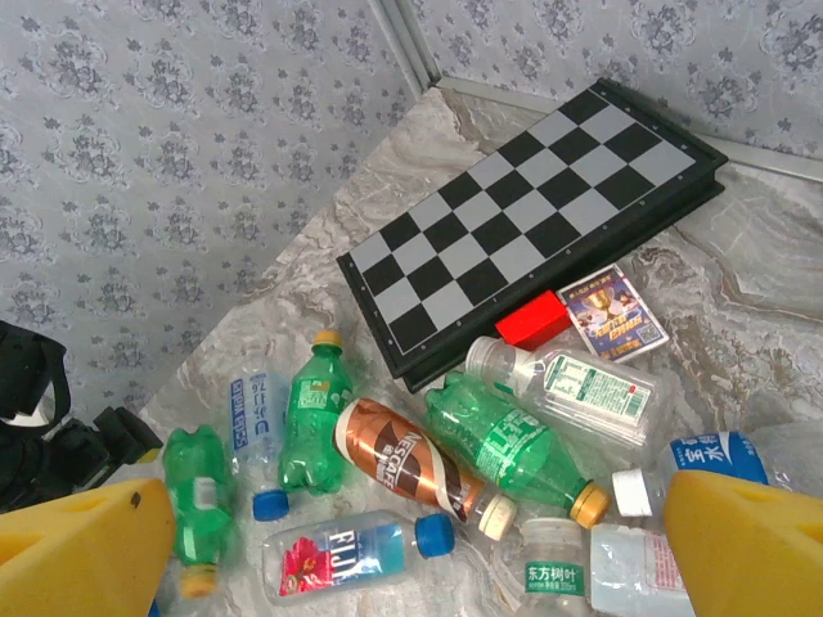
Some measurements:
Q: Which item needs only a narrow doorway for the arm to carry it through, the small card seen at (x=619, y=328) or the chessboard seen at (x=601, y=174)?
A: The small card
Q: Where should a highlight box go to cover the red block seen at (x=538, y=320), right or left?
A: Right
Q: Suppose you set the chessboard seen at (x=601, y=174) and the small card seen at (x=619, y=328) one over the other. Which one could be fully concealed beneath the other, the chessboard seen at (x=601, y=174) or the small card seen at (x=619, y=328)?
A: The small card
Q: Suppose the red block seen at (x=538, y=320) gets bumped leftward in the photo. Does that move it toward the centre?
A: Yes
